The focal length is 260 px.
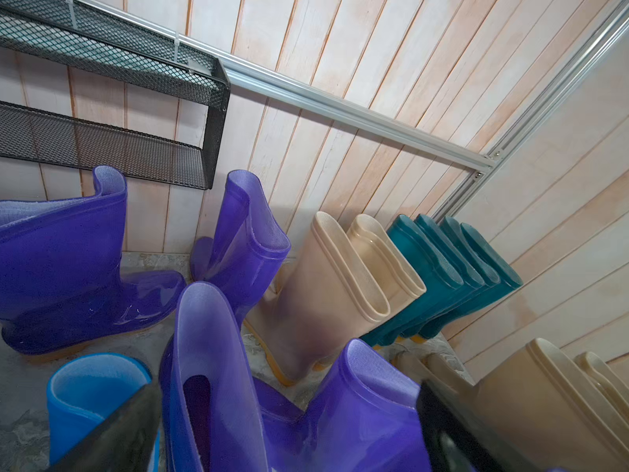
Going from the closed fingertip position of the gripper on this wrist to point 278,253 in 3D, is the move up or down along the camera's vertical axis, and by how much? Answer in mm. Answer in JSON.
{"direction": "up", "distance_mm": 33}

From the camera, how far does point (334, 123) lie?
536 millimetres

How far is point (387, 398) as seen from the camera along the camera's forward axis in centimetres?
24.8

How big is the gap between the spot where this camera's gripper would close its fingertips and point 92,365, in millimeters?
140

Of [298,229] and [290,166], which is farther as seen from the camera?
[298,229]

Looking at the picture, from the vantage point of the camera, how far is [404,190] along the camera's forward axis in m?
0.73

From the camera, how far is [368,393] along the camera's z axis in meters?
0.23

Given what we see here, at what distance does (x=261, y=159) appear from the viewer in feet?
1.72

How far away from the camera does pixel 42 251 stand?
0.726 feet

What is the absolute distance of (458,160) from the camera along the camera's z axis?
68.4cm

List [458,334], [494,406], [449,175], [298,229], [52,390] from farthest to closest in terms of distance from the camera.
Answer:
[458,334] > [449,175] > [298,229] > [494,406] > [52,390]

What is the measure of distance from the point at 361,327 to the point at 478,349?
616 mm

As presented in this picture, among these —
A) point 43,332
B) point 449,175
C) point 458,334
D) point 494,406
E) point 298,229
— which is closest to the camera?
point 43,332

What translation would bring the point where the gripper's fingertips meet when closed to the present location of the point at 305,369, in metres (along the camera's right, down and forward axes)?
(-0.008, 0.155, 0.340)

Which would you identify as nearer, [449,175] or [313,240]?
[313,240]

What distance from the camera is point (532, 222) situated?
26.84 inches

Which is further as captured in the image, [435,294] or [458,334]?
[458,334]

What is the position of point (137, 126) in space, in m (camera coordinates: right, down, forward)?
(-0.286, -0.164, 0.400)

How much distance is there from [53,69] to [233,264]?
0.34 m

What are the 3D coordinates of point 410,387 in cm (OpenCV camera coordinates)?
(8.9, 13.4, 25.7)

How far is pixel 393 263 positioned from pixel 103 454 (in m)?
0.37

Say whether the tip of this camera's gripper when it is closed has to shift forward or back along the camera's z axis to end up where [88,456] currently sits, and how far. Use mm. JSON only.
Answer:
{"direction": "back", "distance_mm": 37}

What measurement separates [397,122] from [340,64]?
0.548 ft

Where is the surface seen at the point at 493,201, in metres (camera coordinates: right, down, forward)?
(0.468, -0.083, 0.749)

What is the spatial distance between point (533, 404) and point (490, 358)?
14.95 inches

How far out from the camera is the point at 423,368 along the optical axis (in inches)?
22.83

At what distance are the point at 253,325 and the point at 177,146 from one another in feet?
1.05
